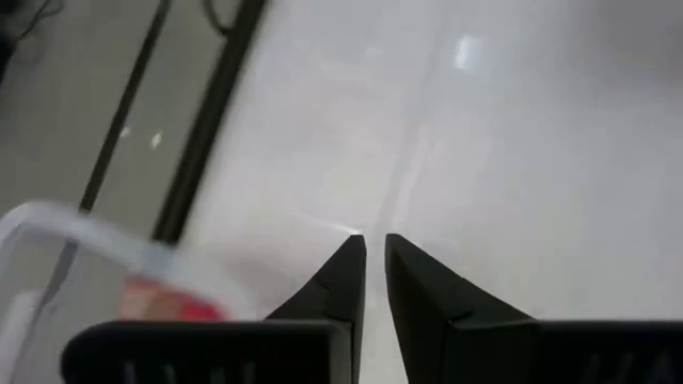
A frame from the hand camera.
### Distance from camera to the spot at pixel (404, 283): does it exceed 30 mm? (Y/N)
Y.

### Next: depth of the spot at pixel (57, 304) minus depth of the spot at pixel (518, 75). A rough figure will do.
-55 mm.

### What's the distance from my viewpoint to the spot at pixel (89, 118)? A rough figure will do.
1522 mm.

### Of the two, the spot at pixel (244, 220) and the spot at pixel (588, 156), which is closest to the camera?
The spot at pixel (588, 156).

